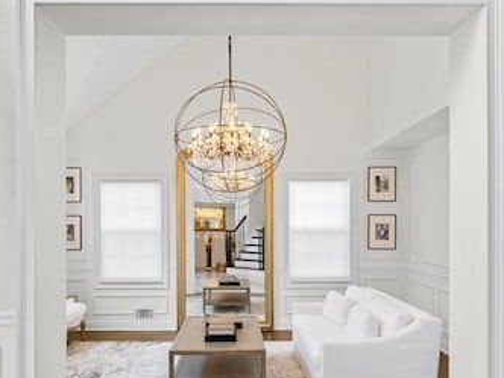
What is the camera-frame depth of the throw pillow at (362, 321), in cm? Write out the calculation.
Edge pixels: (359, 304), (359, 338)
Real span across the line of sight ≈ 26.8 cm
Span in pixels = 338 - 304 = 34 px
Focal length ≈ 540 px
Depth = focal length × real span / span in pixels = 540 × 26.8 / 34 = 425.6 cm
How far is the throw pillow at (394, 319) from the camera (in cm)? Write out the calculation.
Edge pixels: (377, 297), (392, 334)
Real span across the line of sight ≈ 30.2 cm
Span in pixels = √((392 - 377)² + (334 - 297)²) = 40 px
Depth = focal length × real span / span in pixels = 540 × 30.2 / 40 = 407.7 cm
